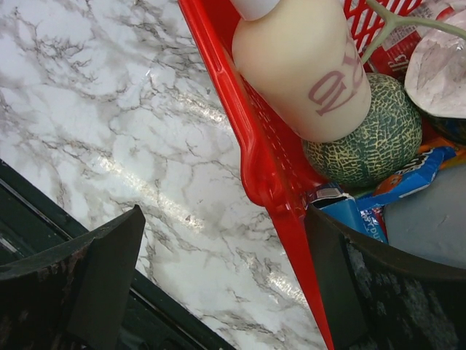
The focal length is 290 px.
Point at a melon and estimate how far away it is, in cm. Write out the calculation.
Pixel: (362, 158)
Edges: (328, 179), (408, 98)
Apparent size = √((408 − 328)² + (179 − 98)²) = 114 px
Actual size ≈ 10.3 cm
Distance = focal length × actual size / apparent size = 290 × 10.3 / 114 = 26.2 cm
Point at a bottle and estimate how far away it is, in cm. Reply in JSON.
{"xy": [295, 52], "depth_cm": 16.8}
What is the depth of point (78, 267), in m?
0.087
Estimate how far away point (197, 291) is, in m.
0.403
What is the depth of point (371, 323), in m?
0.078
